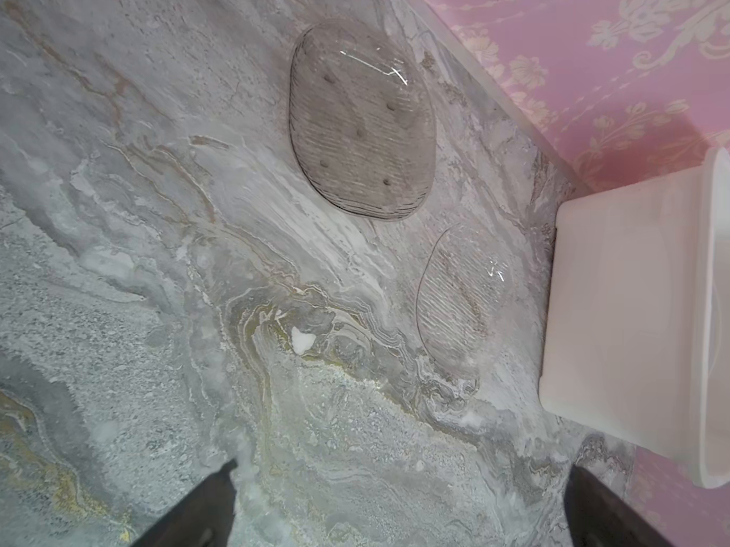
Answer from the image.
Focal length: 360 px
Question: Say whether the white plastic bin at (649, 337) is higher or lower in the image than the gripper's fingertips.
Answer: Higher

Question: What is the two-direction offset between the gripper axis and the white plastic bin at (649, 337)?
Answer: Right 270 mm, then down 130 mm

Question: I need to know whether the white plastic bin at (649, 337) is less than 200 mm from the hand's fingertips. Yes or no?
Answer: No

